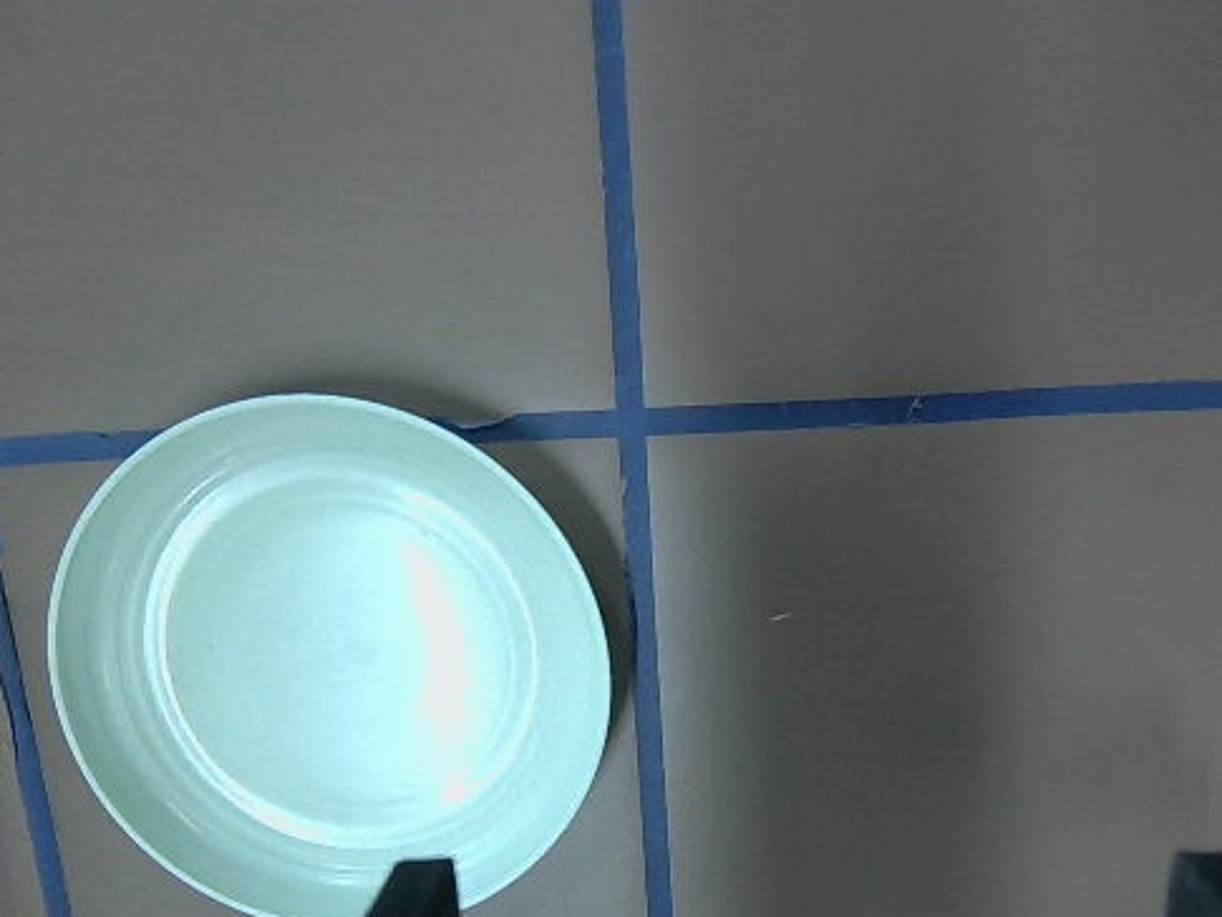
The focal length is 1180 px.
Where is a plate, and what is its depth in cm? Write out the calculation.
Position in the image: (333, 656)
Edges: (60, 711), (596, 606)
Size in the image = √((596 − 60)² + (711 − 606)²) = 546 px
Actual size ≈ 19.5 cm
Distance from the camera = focal length × actual size ÷ size in the image = 1180 × 19.5 ÷ 546 = 42.1 cm
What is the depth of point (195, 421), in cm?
39.0
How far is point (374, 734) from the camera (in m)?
0.438
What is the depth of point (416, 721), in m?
0.436
